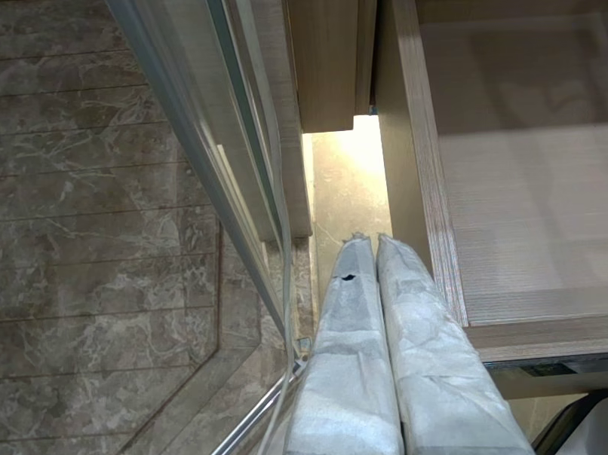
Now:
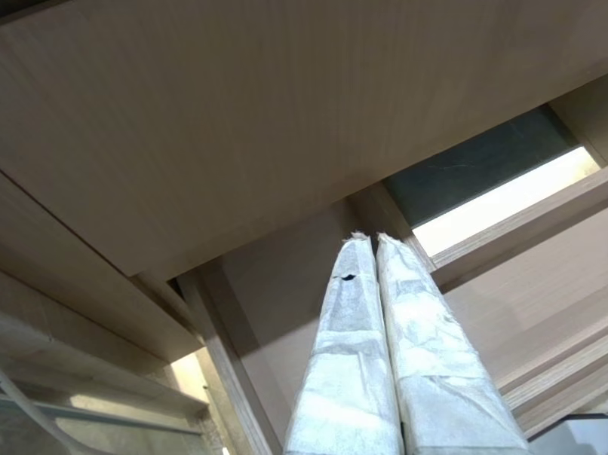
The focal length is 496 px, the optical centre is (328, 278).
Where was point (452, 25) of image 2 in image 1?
out of view
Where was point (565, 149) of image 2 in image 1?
out of view
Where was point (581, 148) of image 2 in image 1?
out of view
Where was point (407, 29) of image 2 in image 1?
out of view
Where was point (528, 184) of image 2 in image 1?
out of view
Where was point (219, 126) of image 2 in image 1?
out of view
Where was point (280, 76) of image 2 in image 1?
out of view
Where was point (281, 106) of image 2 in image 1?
out of view
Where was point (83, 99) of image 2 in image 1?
out of view
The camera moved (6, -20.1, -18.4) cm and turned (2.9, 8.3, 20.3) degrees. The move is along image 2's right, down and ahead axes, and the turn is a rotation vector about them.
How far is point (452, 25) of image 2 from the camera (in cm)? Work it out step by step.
Same point in image 1: out of view, so can't triangulate
Estimated depth ≈ 35.9 cm
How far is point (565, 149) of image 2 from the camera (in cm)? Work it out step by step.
Same point in image 1: out of view, so can't triangulate
Estimated depth ≈ 78.8 cm
